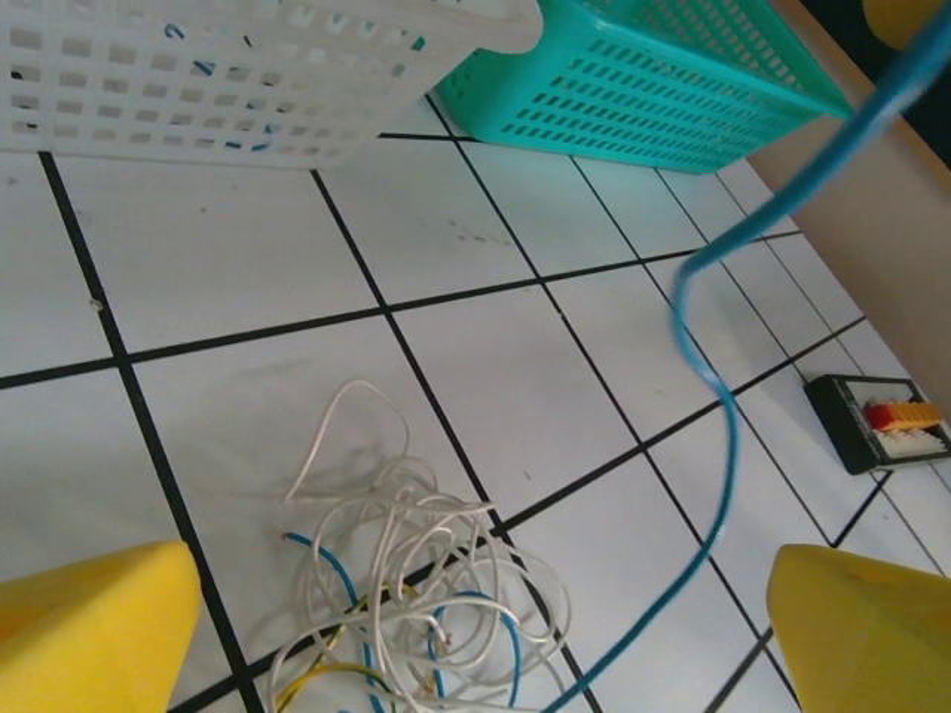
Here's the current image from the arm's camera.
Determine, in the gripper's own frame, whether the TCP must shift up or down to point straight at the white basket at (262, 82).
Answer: It's up in the gripper's frame.
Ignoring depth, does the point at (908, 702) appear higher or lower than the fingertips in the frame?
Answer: In the frame, the point at (908, 702) appears lower than the fingertips.
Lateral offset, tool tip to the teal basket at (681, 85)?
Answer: About 11.8 centimetres right, I think.
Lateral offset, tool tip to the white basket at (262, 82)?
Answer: About 7.1 centimetres left, I think.
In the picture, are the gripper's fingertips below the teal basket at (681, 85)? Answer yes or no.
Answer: Yes.
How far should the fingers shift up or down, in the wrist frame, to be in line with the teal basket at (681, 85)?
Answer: Offset is 6.5 centimetres up.
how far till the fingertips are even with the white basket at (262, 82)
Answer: I'd say 14.3 centimetres.
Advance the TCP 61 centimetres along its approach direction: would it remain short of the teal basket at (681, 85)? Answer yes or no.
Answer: No.
